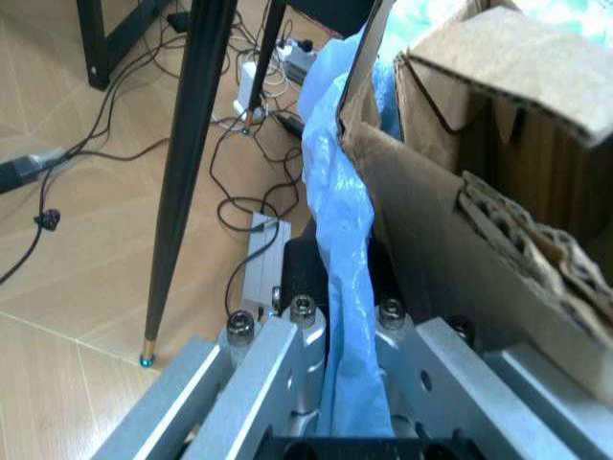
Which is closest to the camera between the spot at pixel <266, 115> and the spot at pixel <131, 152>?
The spot at pixel <131, 152>.
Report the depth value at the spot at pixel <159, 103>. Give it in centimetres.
116.3cm.
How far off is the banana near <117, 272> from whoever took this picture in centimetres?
No banana in view, so I can't say.
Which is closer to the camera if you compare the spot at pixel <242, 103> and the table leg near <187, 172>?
The table leg near <187, 172>.
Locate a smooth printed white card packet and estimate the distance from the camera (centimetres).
The camera can't see the smooth printed white card packet from here.
